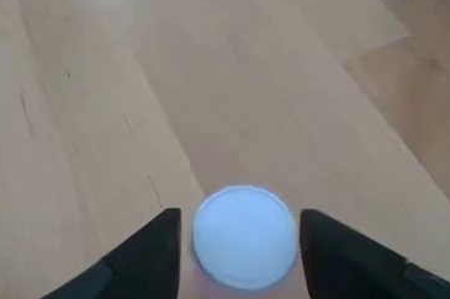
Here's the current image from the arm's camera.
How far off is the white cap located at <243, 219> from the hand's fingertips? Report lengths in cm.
about 0.9 centimetres

